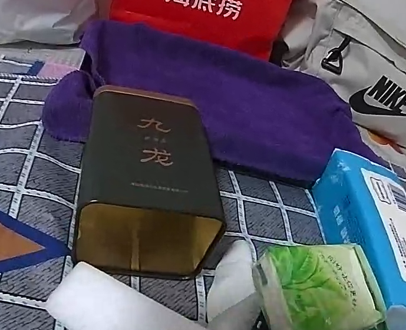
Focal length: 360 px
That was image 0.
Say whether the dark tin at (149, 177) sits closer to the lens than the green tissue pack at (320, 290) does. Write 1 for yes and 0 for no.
0
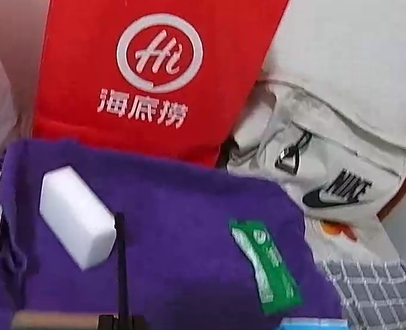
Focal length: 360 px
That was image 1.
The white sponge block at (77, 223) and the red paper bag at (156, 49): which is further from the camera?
Probably the red paper bag.
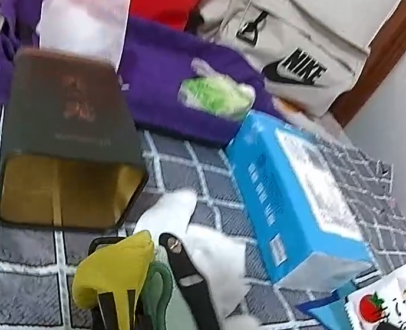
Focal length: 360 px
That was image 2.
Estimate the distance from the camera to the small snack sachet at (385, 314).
Roughly 23.8 centimeters from the viewpoint.
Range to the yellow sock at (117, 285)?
Maybe 11.2 centimeters.
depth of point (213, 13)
Maybe 52.2 centimeters.
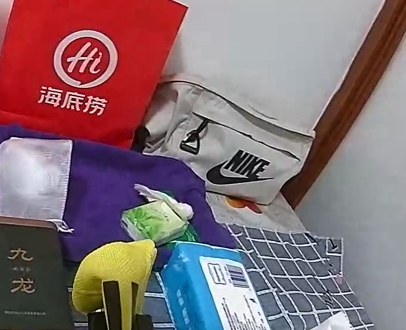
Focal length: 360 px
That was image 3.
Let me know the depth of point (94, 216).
Depth: 43.4 centimeters.
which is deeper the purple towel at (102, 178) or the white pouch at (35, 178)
The purple towel is more distant.
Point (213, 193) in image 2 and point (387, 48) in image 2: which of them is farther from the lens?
That would be point (387, 48) in image 2.
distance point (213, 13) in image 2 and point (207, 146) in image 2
About 26.1 centimeters.
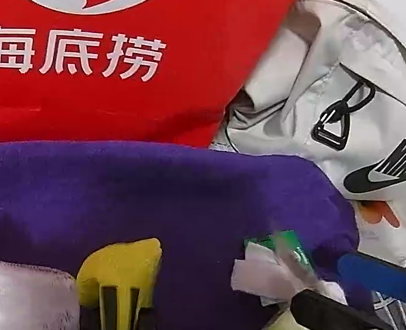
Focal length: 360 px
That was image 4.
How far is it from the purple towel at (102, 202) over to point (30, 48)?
Close to 10.1 centimeters.
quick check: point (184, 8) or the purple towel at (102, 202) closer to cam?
It's point (184, 8).
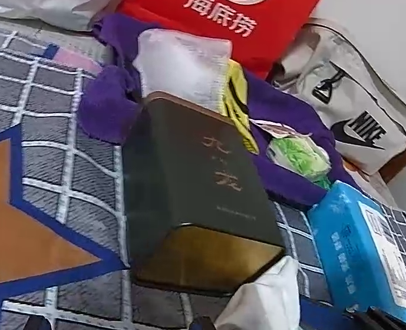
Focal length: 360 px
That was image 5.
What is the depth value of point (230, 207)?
Around 19.6 centimeters.
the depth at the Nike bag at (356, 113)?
Close to 56.3 centimeters.
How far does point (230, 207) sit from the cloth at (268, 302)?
My estimate is 6.1 centimeters.
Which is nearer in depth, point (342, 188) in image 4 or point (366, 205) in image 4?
Point (342, 188) in image 4 is closest.
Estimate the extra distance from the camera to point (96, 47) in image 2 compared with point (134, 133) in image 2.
I'd say 10.5 centimeters.
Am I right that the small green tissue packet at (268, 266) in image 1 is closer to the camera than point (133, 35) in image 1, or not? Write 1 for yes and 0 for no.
0
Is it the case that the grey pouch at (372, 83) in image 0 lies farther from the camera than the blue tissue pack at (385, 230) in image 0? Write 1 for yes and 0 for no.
1
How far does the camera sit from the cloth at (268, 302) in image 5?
Approximately 20.0 centimeters.
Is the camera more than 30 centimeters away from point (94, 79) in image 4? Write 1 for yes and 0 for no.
0
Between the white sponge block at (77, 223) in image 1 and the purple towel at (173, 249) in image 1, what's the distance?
11.7 centimeters or so.
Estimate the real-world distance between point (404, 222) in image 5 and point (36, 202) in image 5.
I'd say 65.6 centimeters.
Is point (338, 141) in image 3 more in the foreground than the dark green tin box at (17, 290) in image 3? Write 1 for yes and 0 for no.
0
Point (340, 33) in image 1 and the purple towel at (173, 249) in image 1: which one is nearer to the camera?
The nearer one is the purple towel at (173, 249) in image 1.
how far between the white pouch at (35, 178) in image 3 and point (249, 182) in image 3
Best guess: 40.1 centimeters.
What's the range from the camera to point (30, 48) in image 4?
I'd estimate 15.6 centimeters.
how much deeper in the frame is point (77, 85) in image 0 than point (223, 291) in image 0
Point (77, 85) in image 0 sits 7.5 centimeters further back.
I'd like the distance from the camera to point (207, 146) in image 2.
That's 37.0 centimeters.
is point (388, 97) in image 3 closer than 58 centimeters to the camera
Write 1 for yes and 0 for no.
0
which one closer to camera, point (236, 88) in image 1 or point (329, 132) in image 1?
Point (236, 88) in image 1 is closest.
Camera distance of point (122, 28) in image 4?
It's about 16.7 centimeters away.
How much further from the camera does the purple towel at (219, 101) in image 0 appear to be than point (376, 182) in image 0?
The purple towel at (219, 101) in image 0 is farther by 11.9 centimeters.
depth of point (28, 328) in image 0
16.1 centimeters from the camera.
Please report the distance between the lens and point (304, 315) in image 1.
I'd estimate 35.7 centimeters.
